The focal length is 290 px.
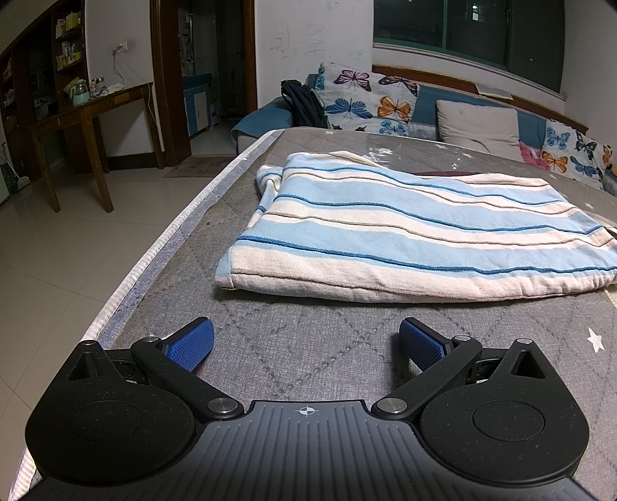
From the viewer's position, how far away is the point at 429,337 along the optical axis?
10.6 centimetres

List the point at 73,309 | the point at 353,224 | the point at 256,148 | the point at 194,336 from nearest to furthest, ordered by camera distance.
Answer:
1. the point at 194,336
2. the point at 353,224
3. the point at 256,148
4. the point at 73,309

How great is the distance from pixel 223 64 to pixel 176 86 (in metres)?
1.432

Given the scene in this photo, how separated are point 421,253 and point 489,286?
5.4 cm

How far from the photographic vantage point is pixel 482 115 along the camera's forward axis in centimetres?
140.8

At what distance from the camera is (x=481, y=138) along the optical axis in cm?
141.5

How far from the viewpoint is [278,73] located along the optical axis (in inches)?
66.61

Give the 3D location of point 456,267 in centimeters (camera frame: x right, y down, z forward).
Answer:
(10.0, 0.9, 17.3)

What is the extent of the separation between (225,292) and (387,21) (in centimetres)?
271.5

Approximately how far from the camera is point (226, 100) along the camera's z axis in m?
3.289

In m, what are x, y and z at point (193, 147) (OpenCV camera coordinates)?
(-1.124, -1.059, 2.584)

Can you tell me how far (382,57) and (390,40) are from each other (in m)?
0.309

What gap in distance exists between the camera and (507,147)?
1392 millimetres

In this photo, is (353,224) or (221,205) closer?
(353,224)

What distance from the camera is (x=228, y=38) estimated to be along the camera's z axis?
2770mm

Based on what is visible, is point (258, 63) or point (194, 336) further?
point (258, 63)

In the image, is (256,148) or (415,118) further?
(415,118)

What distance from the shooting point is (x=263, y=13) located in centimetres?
141.0

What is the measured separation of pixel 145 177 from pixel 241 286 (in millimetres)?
2392

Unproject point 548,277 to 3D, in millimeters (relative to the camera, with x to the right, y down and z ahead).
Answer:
(185, 18, 162)

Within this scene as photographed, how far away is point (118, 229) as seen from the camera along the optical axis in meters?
1.458

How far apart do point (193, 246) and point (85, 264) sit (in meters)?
1.470

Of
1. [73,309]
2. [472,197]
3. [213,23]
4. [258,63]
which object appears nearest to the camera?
[472,197]
